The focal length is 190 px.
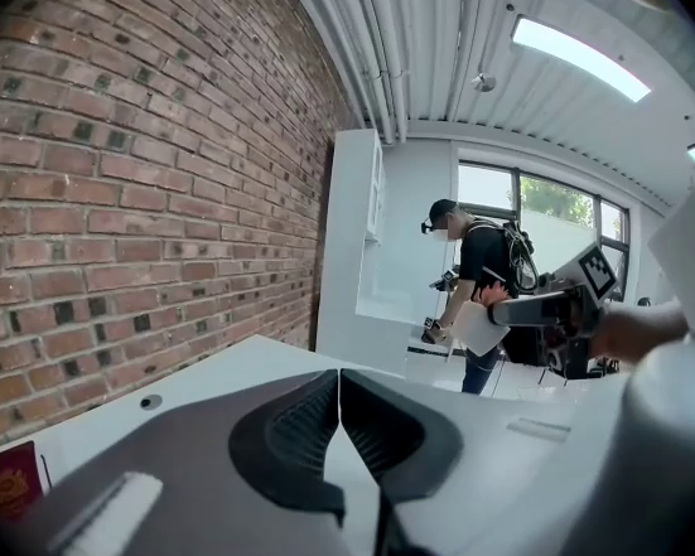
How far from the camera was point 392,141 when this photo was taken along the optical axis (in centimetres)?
200.0

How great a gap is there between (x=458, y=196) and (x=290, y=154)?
2109 millimetres

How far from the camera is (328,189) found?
125.4cm

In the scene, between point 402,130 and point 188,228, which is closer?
point 188,228

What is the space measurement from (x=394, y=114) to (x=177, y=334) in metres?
2.60

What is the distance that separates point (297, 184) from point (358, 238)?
1.495 ft

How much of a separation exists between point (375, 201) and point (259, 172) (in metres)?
0.82

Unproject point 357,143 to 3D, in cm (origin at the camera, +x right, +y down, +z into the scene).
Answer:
(6.8, -85.0, 105.1)

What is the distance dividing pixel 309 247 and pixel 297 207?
26.6cm

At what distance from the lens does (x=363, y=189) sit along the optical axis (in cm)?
107.0

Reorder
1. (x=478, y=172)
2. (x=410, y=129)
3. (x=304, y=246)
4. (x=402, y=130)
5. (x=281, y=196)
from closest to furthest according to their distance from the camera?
(x=281, y=196) < (x=304, y=246) < (x=402, y=130) < (x=410, y=129) < (x=478, y=172)

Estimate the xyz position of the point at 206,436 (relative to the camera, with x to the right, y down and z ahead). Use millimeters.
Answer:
(-47, 54, 43)

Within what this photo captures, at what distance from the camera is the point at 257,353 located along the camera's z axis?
0.60 m

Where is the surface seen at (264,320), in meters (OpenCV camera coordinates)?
(-0.369, 0.191, 0.790)

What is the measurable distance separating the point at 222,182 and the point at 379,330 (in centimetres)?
105.3

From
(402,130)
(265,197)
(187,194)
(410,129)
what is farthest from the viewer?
(410,129)

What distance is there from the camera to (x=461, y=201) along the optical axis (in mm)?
2284

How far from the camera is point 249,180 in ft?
1.94

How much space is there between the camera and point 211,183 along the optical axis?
0.45m

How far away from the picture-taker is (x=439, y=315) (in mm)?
2185

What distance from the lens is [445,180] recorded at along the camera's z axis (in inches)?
81.33

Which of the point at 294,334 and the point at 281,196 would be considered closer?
the point at 281,196
